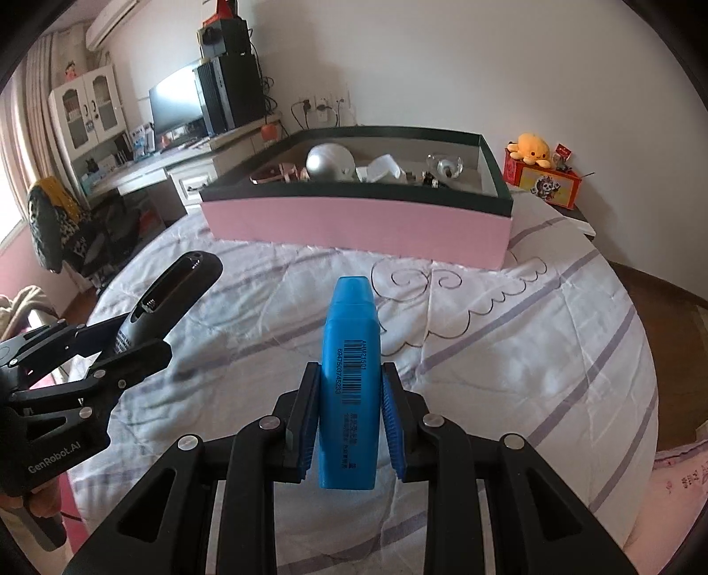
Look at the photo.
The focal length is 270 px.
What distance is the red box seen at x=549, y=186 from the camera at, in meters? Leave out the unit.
0.811
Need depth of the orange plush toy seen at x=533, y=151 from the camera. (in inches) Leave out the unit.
29.6
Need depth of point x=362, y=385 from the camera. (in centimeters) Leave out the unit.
10.2
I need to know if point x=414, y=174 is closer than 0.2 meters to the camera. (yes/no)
no
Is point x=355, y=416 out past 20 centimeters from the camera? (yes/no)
no
